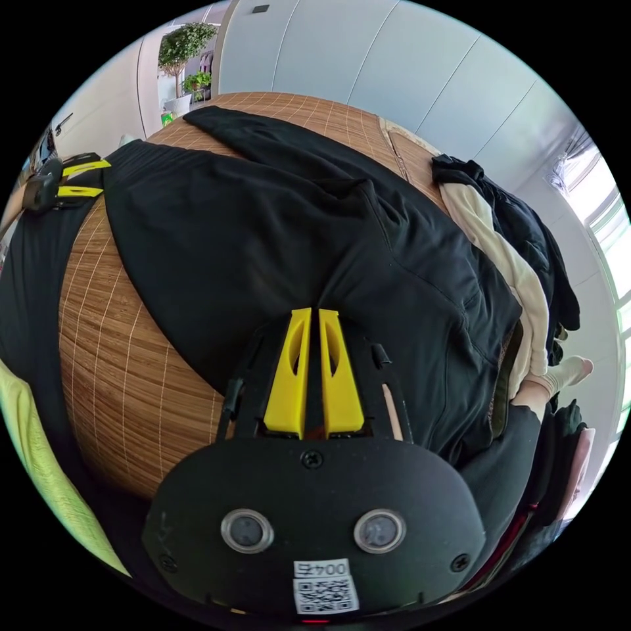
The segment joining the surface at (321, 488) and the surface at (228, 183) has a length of 0.291 m.
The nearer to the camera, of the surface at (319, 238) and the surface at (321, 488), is the surface at (321, 488).
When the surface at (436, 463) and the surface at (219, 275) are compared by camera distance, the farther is the surface at (219, 275).
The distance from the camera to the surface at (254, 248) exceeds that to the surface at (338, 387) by 0.097 m.
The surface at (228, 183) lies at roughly 0.181 m from the camera.
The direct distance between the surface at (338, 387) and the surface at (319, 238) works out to 0.163 m.
